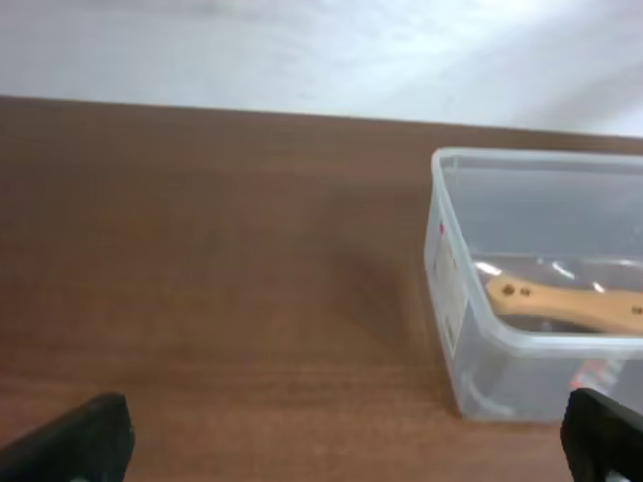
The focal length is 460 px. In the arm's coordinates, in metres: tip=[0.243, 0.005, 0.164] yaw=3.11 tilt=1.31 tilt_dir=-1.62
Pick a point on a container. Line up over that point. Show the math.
Container: pixel (532, 204)
Where the gripper would land: below the image
Error right in the image ≈ 0.158 m
Error up in the image ≈ 0.263 m
Image right, in the arm's axes = (cos(yaw), sin(yaw)) = (cos(3.11), sin(3.11)) = (-1.000, 0.032)
Image up, in the arm's axes = (-sin(yaw), cos(yaw)) = (-0.032, -1.000)
Move = error right × image right + error up × image up = 0.158 × (-1.000, 0.032) + 0.263 × (-0.032, -1.000) = (-0.166, -0.258) m
Target = tip + move = (0.243, 0.005) + (-0.166, -0.258) = (0.077, -0.253) m
Distance to move = √((-0.166)² + (-0.258)²) = 0.307 m
Lined up already (within 0.02 m)? 0.307 ≥ 0.02, so no
